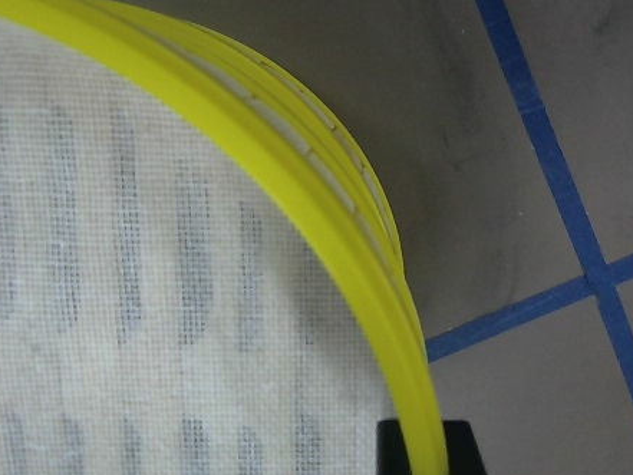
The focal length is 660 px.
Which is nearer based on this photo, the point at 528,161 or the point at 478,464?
the point at 478,464

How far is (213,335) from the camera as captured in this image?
6.19 inches

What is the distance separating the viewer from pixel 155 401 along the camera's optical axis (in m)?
0.164

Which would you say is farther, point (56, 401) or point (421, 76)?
point (421, 76)

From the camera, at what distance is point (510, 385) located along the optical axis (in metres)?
0.280

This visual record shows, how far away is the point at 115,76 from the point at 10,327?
6.6 cm

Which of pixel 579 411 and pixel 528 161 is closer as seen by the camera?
pixel 528 161

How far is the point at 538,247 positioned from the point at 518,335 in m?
0.039

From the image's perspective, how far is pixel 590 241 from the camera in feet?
0.869

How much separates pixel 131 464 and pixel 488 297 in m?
0.159

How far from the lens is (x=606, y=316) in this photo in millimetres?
271

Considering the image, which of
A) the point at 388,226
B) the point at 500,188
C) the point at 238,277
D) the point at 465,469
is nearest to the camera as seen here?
the point at 465,469

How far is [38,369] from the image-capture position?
0.543 ft

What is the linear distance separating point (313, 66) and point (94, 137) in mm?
129

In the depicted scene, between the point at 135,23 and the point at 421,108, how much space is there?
0.520 feet

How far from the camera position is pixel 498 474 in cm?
28.9

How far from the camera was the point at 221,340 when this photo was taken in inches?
6.18

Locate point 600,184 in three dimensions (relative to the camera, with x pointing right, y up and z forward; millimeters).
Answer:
(115, 21, 260)

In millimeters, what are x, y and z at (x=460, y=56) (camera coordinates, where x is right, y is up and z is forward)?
(56, 71, 254)

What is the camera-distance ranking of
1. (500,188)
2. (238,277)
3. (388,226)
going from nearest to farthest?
(238,277), (388,226), (500,188)

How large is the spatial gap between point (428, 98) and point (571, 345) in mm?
121

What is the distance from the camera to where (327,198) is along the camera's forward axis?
0.374 ft

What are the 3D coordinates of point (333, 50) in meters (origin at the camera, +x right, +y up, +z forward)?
(0.007, 0.073, 0.257)
